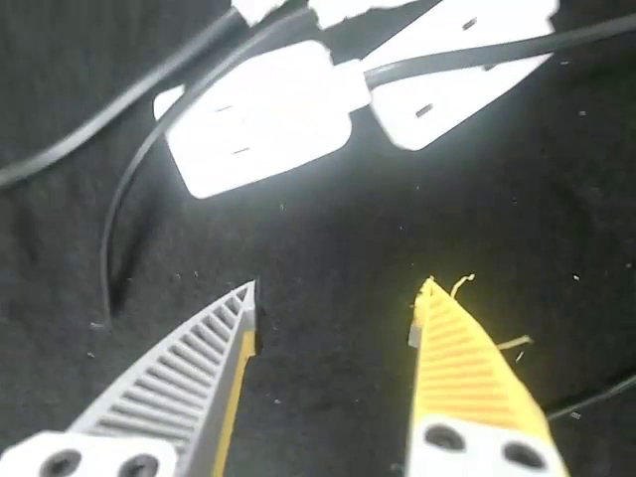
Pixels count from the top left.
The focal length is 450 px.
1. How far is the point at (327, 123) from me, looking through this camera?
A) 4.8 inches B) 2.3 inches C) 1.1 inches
A
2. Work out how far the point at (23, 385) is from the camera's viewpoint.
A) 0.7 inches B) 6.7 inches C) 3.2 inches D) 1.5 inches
B
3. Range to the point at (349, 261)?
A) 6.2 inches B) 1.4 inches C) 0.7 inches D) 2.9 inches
A
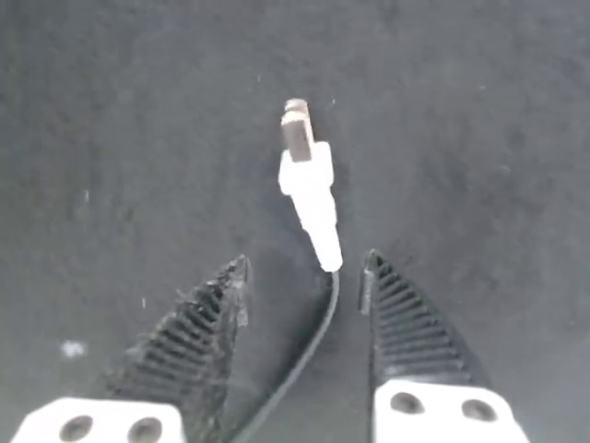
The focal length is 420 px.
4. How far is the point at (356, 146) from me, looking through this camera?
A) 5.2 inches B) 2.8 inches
A
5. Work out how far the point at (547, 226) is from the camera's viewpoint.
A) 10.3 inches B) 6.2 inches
B
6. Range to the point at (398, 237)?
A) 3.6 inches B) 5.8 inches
B
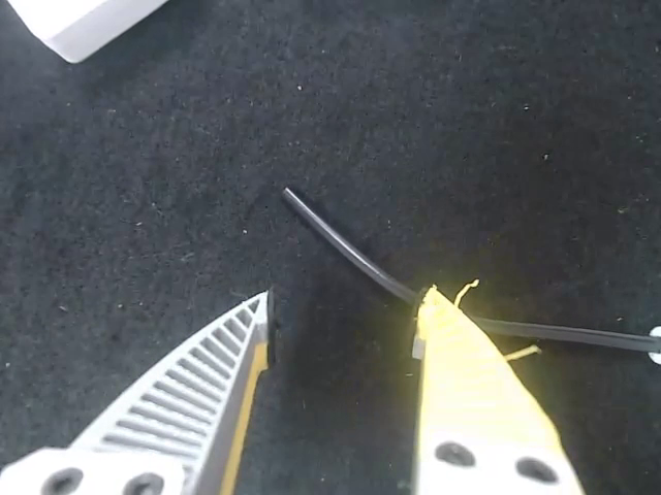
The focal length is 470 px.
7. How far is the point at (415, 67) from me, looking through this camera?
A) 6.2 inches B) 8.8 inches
A
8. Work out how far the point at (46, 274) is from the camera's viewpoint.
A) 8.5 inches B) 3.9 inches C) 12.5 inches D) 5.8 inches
D
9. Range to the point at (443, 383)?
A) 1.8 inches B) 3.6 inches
B
